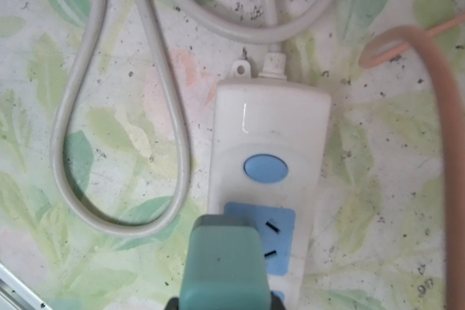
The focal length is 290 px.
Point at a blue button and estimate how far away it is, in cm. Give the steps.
Location: (265, 169)
Edge pixels: (243, 168), (287, 168)
Span in pixels = 287 - 243 = 44 px
Physical span ≈ 2.0 cm
Distance from the camera = focal length × physical span / span in pixels = 290 × 2.0 / 44 = 13.2 cm
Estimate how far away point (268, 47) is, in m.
0.147
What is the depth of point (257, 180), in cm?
13.4
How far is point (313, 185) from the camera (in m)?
0.133
